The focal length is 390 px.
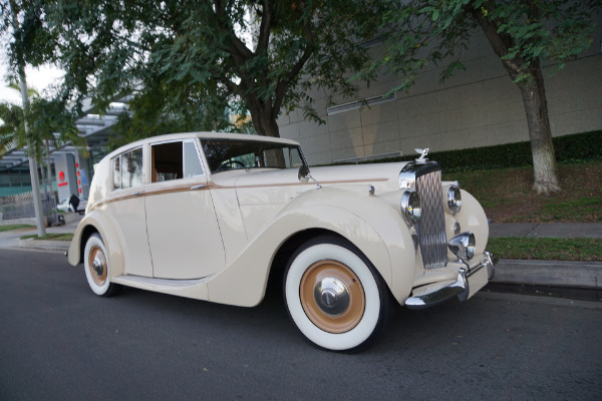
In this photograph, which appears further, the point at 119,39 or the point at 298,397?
the point at 119,39

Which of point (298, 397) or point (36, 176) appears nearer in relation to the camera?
point (298, 397)

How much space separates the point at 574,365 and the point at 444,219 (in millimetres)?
1285

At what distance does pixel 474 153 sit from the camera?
11.3 metres

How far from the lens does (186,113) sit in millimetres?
8648

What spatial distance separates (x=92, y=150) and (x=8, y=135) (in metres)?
10.3

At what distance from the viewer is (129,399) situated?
7.53 ft

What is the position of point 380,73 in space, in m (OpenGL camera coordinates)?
(2.65, 4.21, -13.01)

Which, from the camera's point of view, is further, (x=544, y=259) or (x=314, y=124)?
(x=314, y=124)

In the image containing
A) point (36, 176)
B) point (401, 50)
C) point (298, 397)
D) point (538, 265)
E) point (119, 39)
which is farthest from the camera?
point (36, 176)

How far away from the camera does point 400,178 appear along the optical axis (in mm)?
2850

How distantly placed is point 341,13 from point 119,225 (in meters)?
6.73

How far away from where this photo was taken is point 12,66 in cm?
817

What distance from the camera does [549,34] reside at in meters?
5.59

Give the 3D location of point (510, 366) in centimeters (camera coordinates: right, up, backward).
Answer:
(124, -98, -232)

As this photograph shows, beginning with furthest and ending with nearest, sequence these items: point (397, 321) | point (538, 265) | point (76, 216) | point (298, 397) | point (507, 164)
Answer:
point (76, 216) → point (507, 164) → point (538, 265) → point (397, 321) → point (298, 397)

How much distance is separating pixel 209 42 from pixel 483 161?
27.1ft

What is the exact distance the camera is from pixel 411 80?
6.73 metres

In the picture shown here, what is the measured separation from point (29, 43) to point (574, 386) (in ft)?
33.1

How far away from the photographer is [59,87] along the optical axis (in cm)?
798

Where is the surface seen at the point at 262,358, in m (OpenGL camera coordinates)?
(-0.27, -1.10, -2.72)

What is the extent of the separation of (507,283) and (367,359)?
2.24 m

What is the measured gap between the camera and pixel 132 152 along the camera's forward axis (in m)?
4.16
